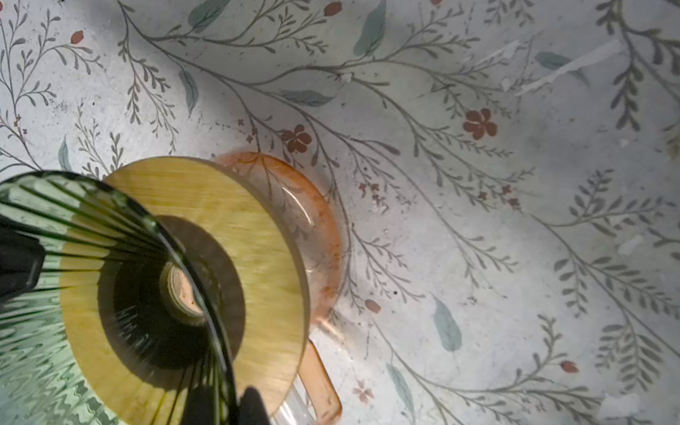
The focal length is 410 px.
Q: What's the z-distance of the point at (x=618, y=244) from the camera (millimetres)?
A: 221 mm
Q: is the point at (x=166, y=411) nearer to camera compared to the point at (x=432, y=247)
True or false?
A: True
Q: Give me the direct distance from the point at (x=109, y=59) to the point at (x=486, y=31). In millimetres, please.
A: 215 mm
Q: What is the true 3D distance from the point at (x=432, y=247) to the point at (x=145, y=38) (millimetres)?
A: 201 mm
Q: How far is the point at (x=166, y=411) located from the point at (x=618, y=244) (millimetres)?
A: 202 mm
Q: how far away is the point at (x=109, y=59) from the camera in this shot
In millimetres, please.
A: 231 mm
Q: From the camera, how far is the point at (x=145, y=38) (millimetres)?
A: 228 mm
